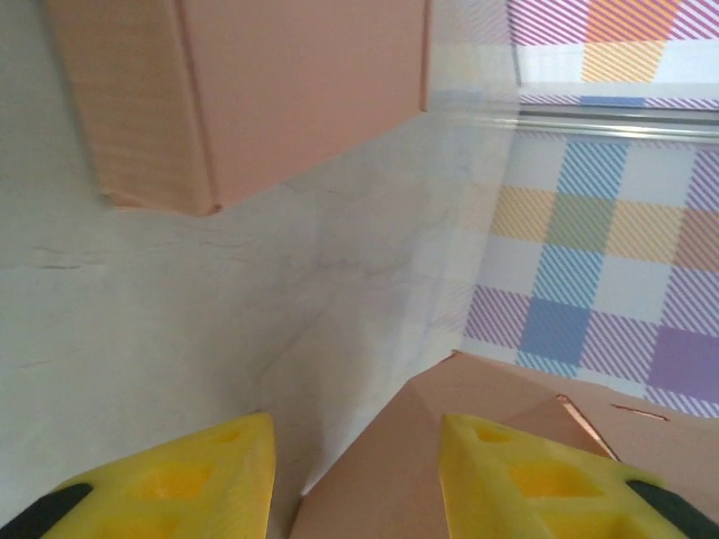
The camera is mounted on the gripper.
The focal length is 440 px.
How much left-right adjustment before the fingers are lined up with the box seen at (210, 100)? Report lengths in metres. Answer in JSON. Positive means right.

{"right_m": -0.033}

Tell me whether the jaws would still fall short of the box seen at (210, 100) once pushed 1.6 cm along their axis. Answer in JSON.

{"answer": true}

